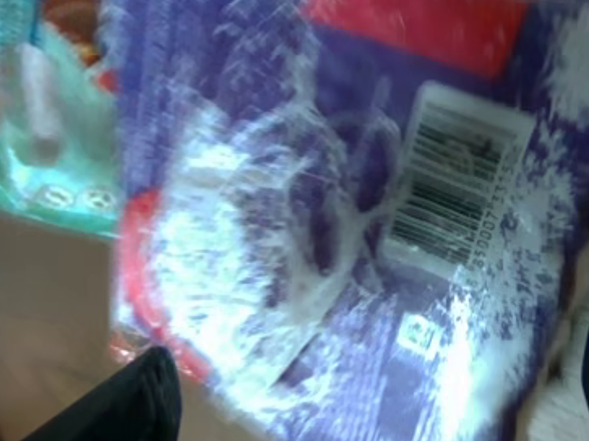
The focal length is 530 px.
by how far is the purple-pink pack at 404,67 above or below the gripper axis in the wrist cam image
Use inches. 2.0 inches up
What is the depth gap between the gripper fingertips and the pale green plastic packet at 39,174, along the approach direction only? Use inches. 4.2 inches
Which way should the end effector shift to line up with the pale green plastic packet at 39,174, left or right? Left
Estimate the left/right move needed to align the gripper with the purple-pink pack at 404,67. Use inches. 0.3 inches right
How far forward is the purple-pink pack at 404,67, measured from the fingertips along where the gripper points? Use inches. 0.9 inches
